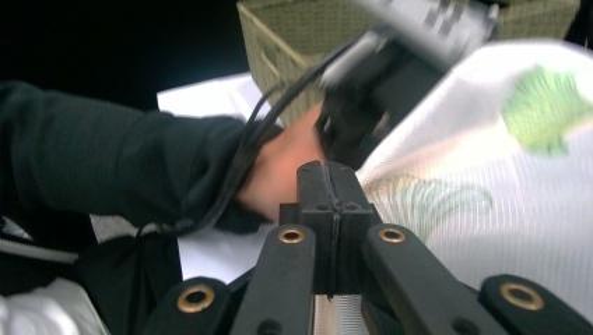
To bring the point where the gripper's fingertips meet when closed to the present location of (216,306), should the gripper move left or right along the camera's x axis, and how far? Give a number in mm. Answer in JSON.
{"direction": "left", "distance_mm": 23}

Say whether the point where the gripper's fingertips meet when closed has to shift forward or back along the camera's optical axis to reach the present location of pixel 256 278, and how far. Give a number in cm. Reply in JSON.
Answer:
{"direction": "back", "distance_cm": 5.4}

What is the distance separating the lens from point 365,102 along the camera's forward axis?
15.8cm

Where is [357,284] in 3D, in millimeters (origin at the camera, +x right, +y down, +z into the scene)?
(17, 32, 82)

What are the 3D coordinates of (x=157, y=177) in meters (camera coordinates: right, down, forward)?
(-0.110, 0.009, 0.241)

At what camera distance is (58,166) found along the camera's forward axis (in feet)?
0.84

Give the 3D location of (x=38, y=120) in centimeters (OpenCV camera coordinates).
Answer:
(-22.1, -4.0, 25.9)

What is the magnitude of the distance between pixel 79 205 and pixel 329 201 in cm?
27.8

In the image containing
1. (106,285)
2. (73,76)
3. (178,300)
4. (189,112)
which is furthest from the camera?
(73,76)

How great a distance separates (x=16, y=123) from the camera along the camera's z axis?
26.0 cm

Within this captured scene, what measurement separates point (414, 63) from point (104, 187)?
9.97 inches

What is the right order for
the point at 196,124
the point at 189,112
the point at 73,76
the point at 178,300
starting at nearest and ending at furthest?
the point at 178,300 < the point at 196,124 < the point at 189,112 < the point at 73,76

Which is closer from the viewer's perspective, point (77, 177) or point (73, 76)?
point (77, 177)

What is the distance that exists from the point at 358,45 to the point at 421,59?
34mm

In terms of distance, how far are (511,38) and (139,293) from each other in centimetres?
52.4

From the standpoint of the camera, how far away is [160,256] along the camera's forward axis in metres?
0.34

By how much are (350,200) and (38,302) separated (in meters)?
0.32

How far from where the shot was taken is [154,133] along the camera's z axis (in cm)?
24.3

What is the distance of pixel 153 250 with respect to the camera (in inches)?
13.81

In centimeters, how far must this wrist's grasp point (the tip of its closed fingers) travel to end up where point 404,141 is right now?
4.3

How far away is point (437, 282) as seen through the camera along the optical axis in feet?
0.18

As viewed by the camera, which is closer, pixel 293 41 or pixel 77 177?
pixel 77 177

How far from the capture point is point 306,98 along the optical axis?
319mm

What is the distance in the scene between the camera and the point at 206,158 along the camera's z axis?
22.0 cm

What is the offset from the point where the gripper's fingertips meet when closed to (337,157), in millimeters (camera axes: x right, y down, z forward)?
(14, -12, 55)

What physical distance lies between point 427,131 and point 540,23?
39.7 centimetres

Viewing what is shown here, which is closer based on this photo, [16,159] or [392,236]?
[392,236]
